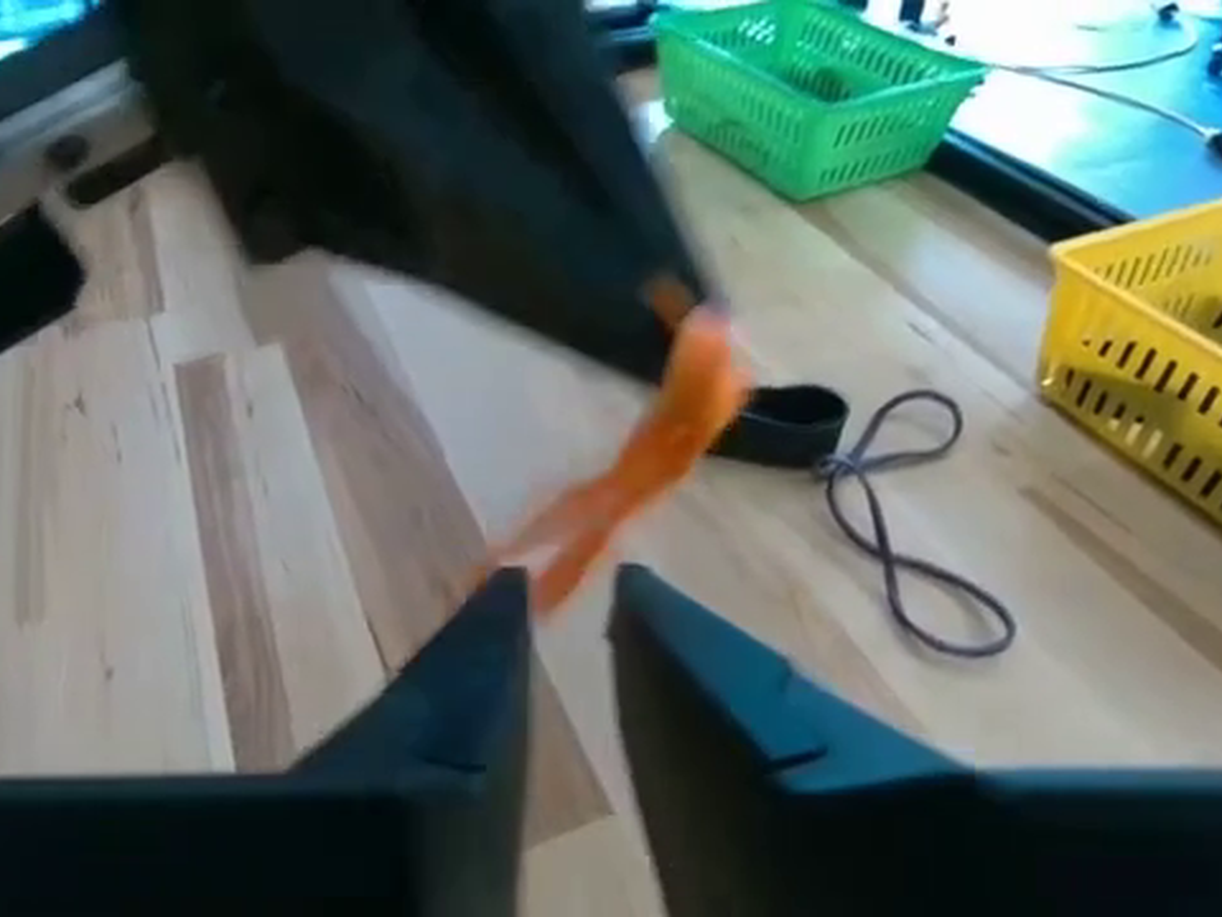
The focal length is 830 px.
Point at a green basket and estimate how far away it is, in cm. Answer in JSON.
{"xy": [795, 115], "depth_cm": 39.9}
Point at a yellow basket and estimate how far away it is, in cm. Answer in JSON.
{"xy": [1174, 327], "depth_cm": 25.5}
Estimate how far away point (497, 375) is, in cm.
33.1
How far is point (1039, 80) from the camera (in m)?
2.724
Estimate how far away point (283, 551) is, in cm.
26.9
